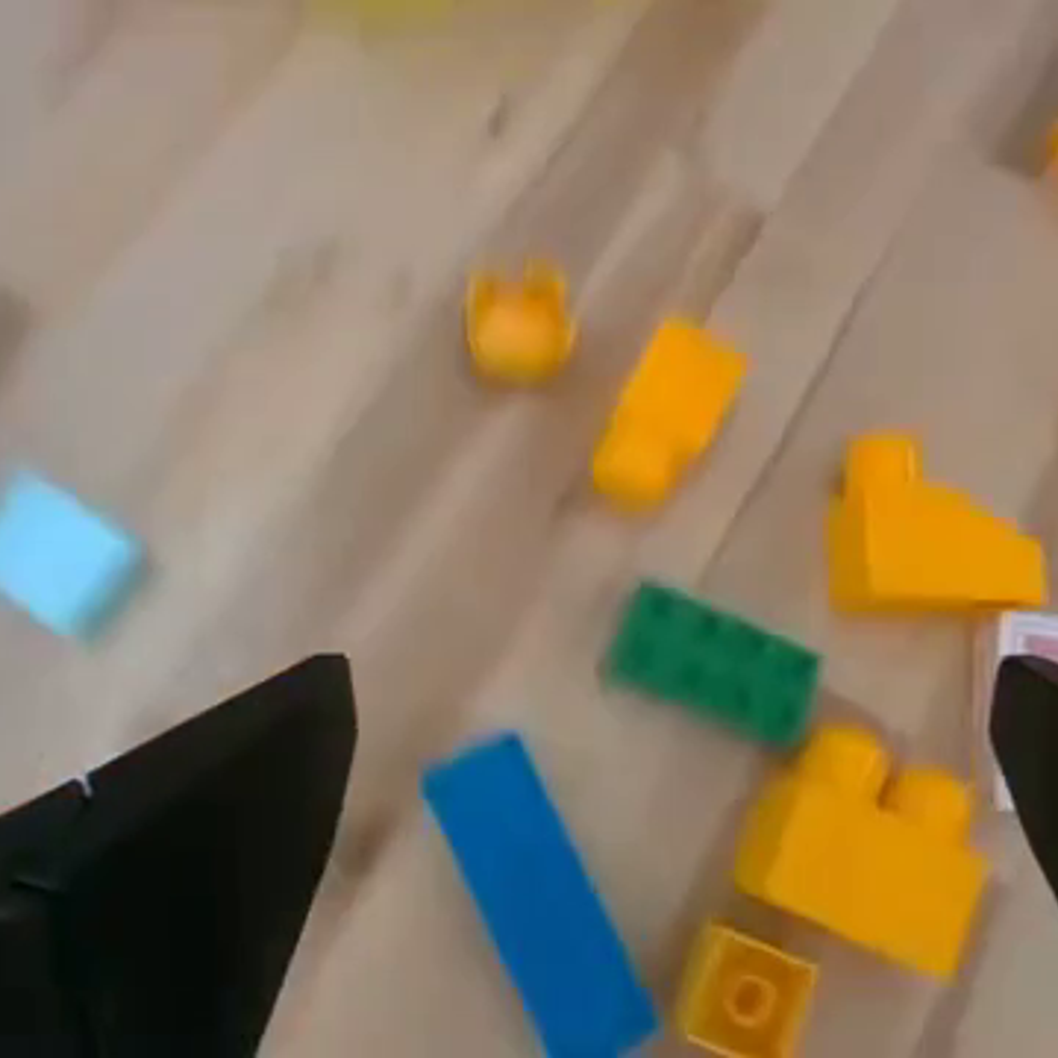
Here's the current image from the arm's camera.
Can you estimate how wide the green brick @ (712, 662) actually is? Reply in plain English.
Edge to edge, the green brick @ (712, 662) spans 3.3 cm.
Need the green brick @ (712, 662)'s length. Reply in plain English.
Measured end to end, the green brick @ (712, 662) is approximately 6.6 cm.
i need the depth for the green brick @ (712, 662)
Reply in plain English.
From the lens, the green brick @ (712, 662) is about 29.4 cm away.
Find the distance between the green brick @ (712, 662) and the blue brick @ (539, 894). Reply in plain English.
Going straight from the green brick @ (712, 662) to the blue brick @ (539, 894) covers 8.6 cm.
